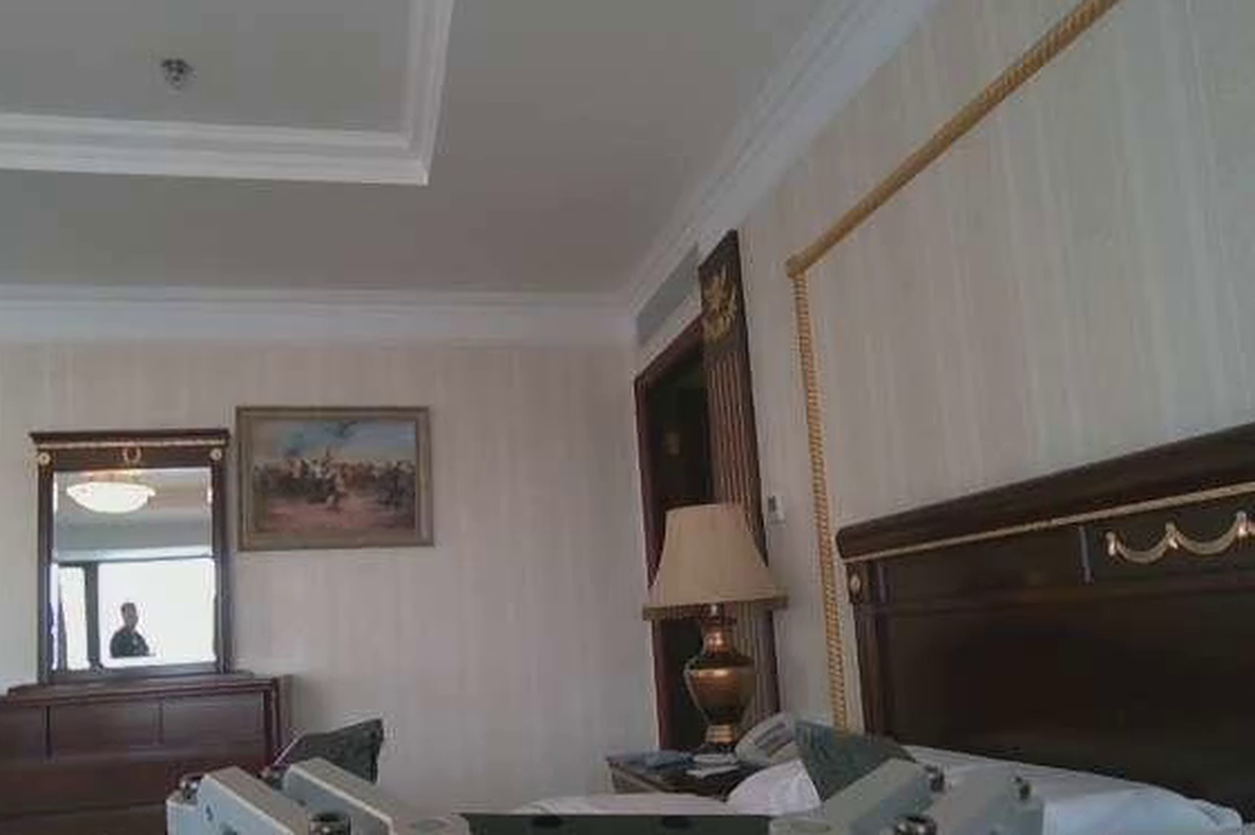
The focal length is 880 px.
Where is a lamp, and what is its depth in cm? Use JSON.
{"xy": [108, 492], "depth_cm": 345.5}
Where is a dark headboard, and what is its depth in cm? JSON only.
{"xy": [1028, 632], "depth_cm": 161.0}
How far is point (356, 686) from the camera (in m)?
3.592
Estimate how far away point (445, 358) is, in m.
3.840
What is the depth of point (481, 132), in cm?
266.0
